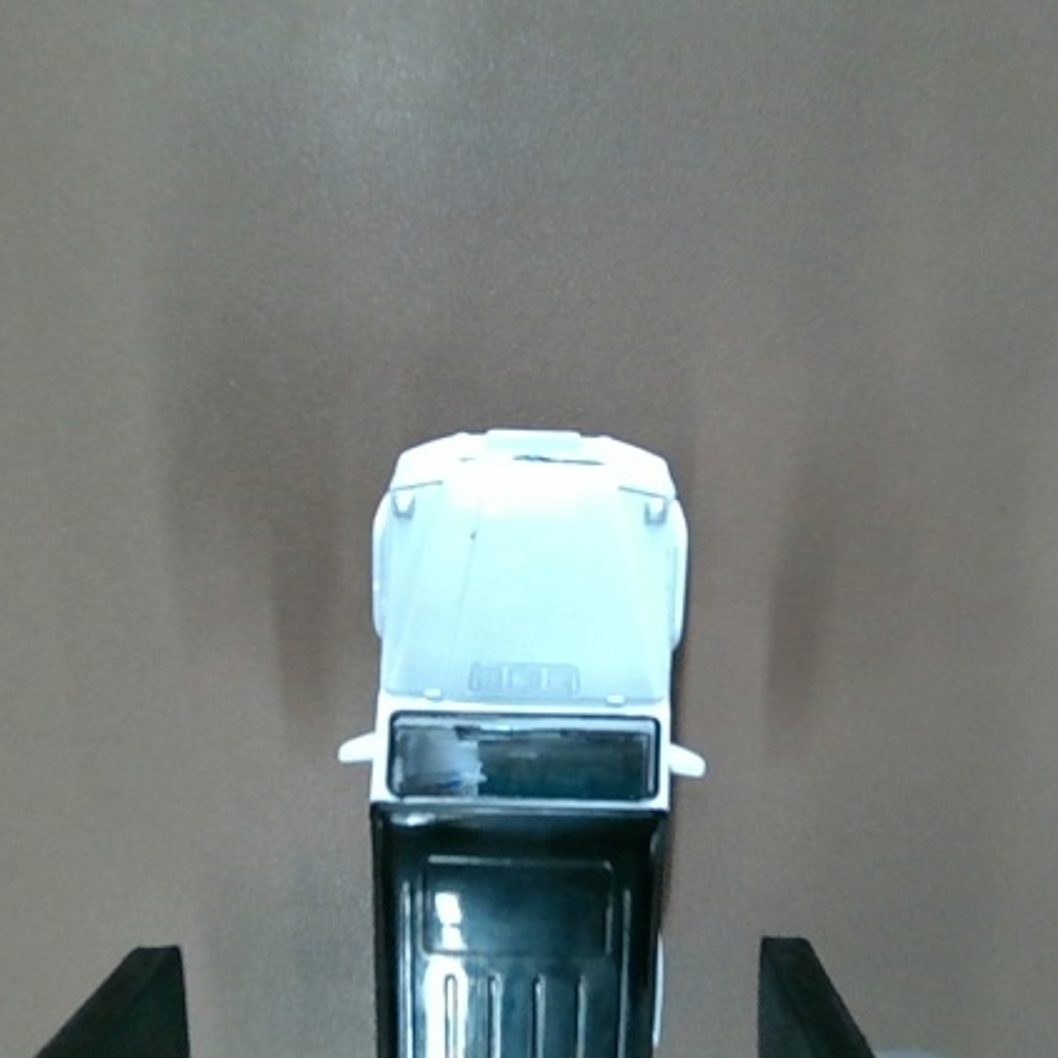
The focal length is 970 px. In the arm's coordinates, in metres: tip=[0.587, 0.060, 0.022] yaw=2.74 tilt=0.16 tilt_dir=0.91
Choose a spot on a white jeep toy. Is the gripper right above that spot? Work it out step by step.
White jeep toy: pixel (526, 814)
Spot straight below the gripper: (477, 965)
Gap right in the picture ≈ 0.009 m
Gap up in the picture ≈ 0.037 m
Picture right, in the arm's axes = (cos(yaw), sin(yaw)) = (cos(2.74), sin(2.74)) = (-0.920, 0.391)
Picture up, in the arm's axes = (-sin(yaw), cos(yaw)) = (-0.391, -0.920)
Move = gap right × picture right + gap up × picture up = 0.009 × (-0.920, 0.391) + 0.037 × (-0.391, -0.920) = (-0.023, -0.031) m
New position = tip + move = (0.587, 0.060) + (-0.023, -0.031) = (0.564, 0.029) m
Distance to move = √((-0.023)² + (-0.031)²) = 0.039 m
Lined up (within 0.02 m)? 0.039 ≥ 0.02, so no
